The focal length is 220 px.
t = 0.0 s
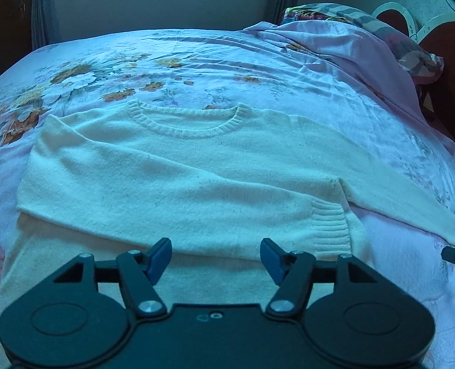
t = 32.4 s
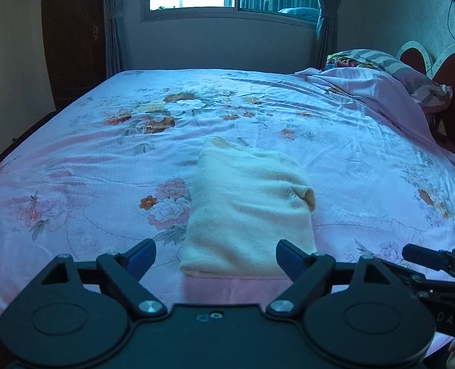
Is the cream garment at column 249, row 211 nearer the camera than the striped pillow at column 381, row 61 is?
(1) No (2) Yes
(2) Yes
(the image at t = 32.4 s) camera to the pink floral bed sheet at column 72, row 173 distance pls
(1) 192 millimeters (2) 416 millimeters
(2) 416 millimeters
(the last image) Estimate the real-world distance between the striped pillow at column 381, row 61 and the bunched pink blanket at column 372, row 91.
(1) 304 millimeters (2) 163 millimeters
(1) 304 millimeters
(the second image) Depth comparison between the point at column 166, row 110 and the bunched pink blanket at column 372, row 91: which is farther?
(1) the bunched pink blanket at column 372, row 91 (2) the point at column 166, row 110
(1) the bunched pink blanket at column 372, row 91
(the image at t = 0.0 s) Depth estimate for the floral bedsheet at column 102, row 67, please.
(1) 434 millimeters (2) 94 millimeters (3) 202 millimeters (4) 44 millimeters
(1) 434 millimeters
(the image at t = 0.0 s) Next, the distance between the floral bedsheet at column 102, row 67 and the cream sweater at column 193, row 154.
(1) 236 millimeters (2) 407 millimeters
(2) 407 millimeters
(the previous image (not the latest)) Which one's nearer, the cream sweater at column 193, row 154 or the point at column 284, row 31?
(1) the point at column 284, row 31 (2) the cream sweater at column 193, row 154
(2) the cream sweater at column 193, row 154
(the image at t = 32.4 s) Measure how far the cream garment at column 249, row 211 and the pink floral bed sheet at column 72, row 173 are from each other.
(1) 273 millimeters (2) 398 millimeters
(2) 398 millimeters
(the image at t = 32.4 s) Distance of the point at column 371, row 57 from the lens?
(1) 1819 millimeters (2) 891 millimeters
(2) 891 millimeters
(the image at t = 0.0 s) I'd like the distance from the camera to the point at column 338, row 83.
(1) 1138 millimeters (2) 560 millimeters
(2) 560 millimeters
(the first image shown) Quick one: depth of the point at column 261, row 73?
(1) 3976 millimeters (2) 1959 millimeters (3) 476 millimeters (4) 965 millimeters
(3) 476 millimeters
